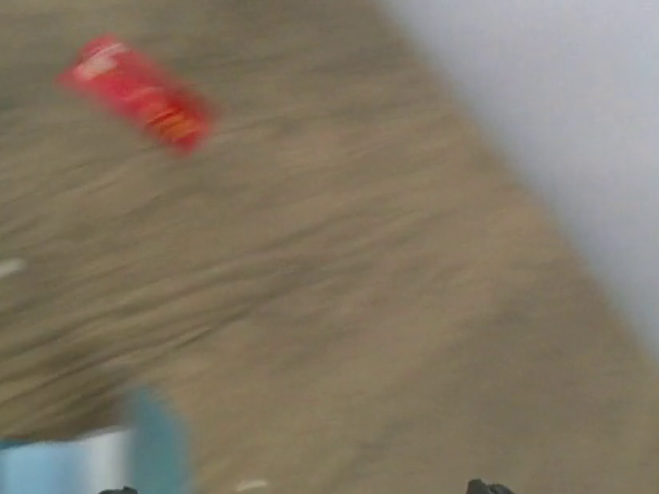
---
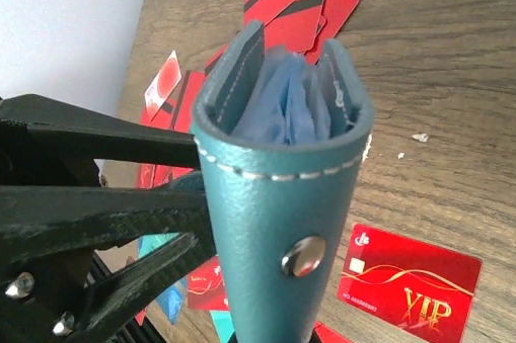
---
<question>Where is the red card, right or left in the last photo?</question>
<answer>right</answer>
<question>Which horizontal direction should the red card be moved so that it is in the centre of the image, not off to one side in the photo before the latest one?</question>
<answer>right</answer>
